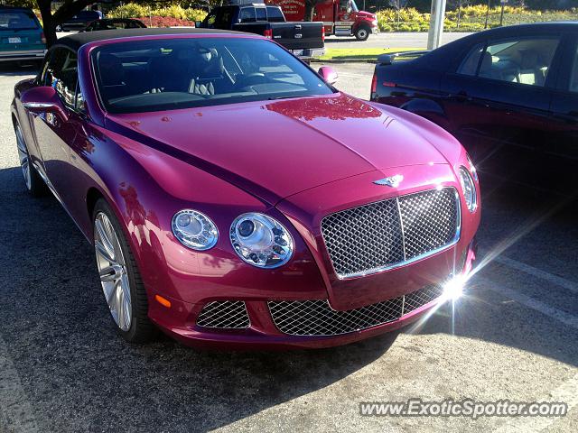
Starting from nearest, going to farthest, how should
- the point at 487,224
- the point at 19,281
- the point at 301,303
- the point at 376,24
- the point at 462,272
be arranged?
the point at 301,303
the point at 462,272
the point at 19,281
the point at 487,224
the point at 376,24

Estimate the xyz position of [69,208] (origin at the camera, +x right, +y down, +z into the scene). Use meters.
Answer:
(-1.52, -0.05, 3.96)

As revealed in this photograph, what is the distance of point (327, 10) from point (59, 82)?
2667cm

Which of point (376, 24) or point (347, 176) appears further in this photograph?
point (376, 24)

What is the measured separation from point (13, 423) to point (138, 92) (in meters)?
2.11

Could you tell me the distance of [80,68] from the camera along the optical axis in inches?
150

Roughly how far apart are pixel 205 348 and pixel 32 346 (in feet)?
3.66

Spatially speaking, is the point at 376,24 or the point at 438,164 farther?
the point at 376,24

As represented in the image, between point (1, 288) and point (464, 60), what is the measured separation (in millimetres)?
4130

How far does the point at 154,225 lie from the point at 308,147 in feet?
3.03

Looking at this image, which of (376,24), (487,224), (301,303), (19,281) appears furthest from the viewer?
(376,24)

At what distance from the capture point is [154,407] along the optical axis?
2.60m

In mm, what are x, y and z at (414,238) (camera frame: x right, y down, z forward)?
(597, 105, 2697)

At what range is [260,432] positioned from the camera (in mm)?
2436

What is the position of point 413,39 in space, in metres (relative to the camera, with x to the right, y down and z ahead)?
(6.44, -9.20, 29.52)

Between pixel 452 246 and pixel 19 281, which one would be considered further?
pixel 19 281

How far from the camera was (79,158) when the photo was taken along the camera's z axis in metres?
3.40

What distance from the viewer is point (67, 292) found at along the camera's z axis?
368 centimetres

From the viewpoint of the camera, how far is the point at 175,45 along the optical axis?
13.4ft

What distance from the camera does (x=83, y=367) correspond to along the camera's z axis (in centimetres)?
289

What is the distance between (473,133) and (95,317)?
3.38 meters

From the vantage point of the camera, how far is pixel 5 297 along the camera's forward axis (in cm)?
363

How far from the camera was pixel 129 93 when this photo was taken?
3.67m
